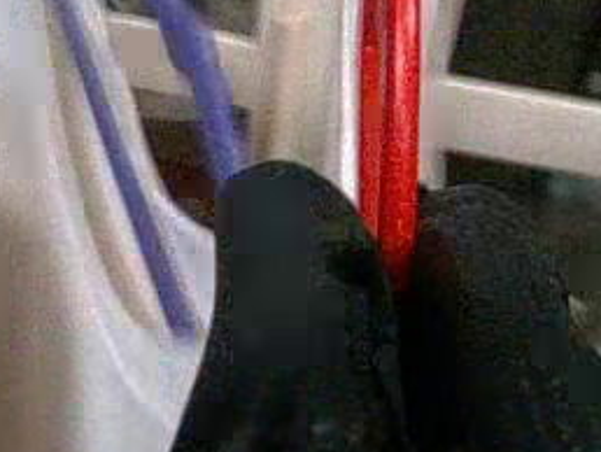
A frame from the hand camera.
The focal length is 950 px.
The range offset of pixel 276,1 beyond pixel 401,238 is 61.2cm.
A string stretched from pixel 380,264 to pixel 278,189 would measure 1.2cm.
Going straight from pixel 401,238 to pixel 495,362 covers 2.1cm.
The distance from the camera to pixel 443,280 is 7.8cm.
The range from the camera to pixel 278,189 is 8.6cm.
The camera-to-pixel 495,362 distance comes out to 6.8cm.
